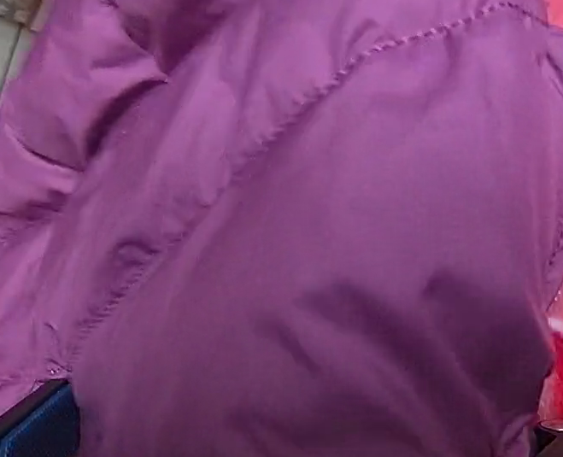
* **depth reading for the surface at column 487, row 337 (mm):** 86
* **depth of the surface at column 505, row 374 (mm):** 86
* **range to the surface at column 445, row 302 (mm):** 86
